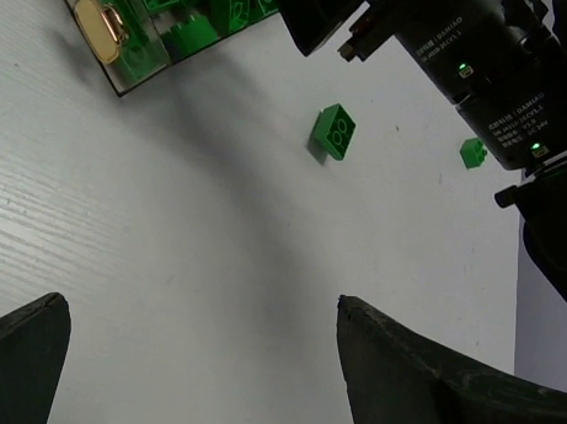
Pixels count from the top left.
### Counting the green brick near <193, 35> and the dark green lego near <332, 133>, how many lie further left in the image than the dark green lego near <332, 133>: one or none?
one

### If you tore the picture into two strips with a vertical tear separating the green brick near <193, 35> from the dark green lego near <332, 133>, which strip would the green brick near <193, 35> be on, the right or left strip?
left

